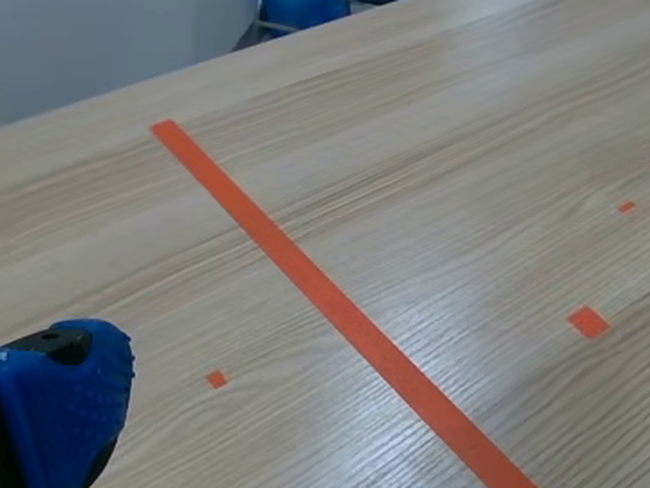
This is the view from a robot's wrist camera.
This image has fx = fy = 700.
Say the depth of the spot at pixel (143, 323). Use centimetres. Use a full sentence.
Looking through the camera, the spot at pixel (143, 323) is about 40.5 cm away.
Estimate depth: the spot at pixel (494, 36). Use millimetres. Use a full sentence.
The depth of the spot at pixel (494, 36) is 666 mm.
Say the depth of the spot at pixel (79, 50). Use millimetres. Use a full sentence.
Along the camera's viewing axis, the spot at pixel (79, 50) is 1492 mm out.
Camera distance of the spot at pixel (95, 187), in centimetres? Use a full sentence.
The spot at pixel (95, 187) lies at roughly 49.5 cm from the camera.
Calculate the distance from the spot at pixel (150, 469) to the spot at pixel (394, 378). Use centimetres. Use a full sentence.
Measured in 3D, the distance from the spot at pixel (150, 469) to the spot at pixel (394, 378) is 13.5 cm.
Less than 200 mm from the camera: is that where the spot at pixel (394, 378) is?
Nope.
